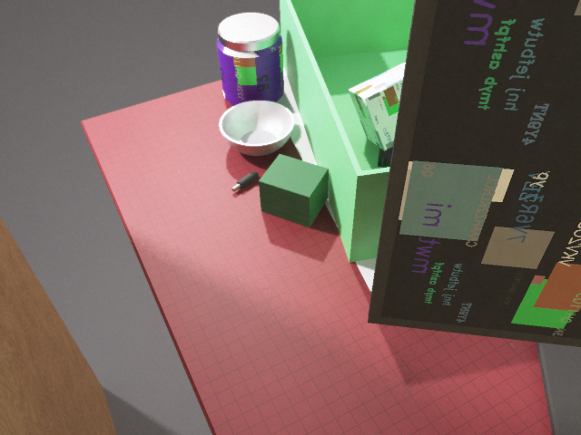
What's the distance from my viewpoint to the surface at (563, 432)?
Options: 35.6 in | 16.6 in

16.6 in

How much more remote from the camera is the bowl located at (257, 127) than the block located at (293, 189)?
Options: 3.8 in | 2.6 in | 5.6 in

5.6 in

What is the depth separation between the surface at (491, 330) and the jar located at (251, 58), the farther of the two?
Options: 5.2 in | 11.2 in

11.2 in

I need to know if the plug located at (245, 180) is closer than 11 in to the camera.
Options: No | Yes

No

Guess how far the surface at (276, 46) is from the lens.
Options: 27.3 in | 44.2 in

27.3 in

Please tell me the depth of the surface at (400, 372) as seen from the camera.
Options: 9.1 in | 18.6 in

18.6 in

